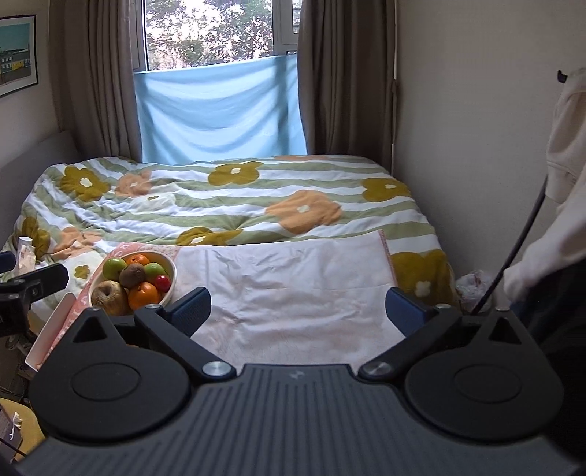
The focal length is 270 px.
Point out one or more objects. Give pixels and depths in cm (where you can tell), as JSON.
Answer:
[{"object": "cloth", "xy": [293, 282], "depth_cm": 48.9}, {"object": "bowl", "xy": [172, 272], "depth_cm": 47.2}, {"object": "white garment", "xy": [564, 146]}]

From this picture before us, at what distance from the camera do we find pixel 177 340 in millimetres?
65

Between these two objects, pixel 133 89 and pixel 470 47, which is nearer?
pixel 470 47

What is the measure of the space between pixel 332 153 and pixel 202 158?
0.854 m

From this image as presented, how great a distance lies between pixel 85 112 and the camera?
1.271 m

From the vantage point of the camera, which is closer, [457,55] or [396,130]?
[457,55]

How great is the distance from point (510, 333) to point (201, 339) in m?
0.417

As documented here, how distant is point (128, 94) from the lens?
4.428ft

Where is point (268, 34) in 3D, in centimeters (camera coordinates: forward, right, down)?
(137.8, -16.5, -117.1)

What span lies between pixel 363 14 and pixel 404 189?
1.006 m

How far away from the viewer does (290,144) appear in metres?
1.756

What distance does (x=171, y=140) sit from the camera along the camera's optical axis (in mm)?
1654

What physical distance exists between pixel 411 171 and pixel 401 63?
1.982 ft

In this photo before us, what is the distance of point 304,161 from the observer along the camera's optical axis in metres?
1.395

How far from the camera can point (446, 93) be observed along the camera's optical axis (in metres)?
0.901

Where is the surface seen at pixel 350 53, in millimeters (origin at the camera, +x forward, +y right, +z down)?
(1281, 307, -952)

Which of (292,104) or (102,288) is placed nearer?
(102,288)

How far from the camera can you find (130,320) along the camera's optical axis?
0.077 metres
